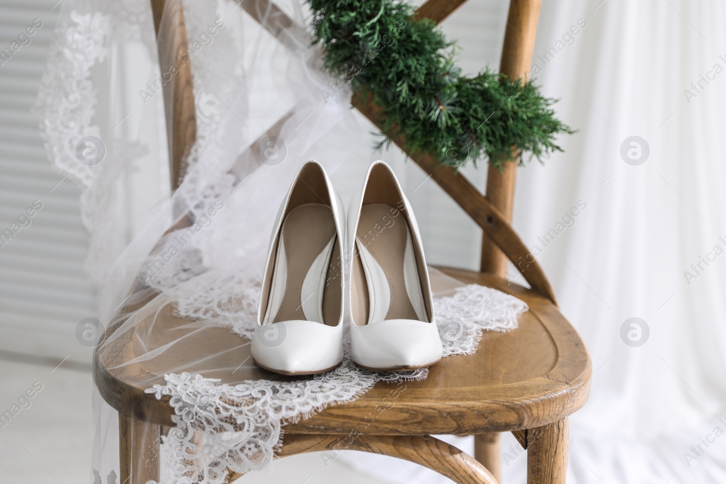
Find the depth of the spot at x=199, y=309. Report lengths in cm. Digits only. 66.3
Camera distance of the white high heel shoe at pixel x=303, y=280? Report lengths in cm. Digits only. 62.5
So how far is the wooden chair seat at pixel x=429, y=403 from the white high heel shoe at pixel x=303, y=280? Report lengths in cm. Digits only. 17.3
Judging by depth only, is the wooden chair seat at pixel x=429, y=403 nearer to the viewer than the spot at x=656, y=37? yes
